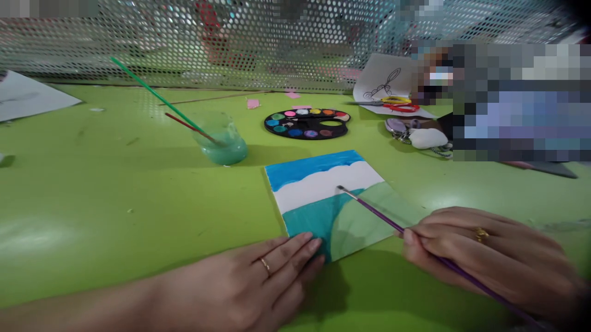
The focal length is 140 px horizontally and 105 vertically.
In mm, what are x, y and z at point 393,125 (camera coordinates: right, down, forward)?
(223, -125, 344)

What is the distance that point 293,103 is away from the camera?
0.402 metres

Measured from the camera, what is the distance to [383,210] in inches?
7.98

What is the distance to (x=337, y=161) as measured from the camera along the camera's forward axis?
10.26 inches

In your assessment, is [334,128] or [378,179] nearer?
[378,179]

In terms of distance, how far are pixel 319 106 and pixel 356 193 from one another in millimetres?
336

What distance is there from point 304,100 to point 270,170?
32.2 cm

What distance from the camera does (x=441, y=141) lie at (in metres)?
0.305

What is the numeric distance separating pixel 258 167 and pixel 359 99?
425 millimetres

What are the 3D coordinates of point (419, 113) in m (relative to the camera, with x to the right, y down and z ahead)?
(0.344, -0.198, 0.414)

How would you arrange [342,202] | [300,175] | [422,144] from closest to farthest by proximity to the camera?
[342,202], [300,175], [422,144]

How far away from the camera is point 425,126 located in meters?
0.379

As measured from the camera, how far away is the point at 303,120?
13.55 inches

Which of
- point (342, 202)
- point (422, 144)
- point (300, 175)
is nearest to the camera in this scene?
point (342, 202)

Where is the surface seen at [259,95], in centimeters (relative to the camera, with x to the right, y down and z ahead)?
(-11.8, -26.8, 41.8)

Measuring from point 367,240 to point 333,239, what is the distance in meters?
0.041

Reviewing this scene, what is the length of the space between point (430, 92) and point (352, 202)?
20.00 inches

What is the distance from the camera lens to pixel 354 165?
0.849 feet

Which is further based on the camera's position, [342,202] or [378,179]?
[378,179]

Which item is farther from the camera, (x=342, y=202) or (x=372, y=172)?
(x=372, y=172)

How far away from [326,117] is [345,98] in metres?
0.174

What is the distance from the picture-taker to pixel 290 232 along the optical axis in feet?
0.574

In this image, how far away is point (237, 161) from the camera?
0.247 metres
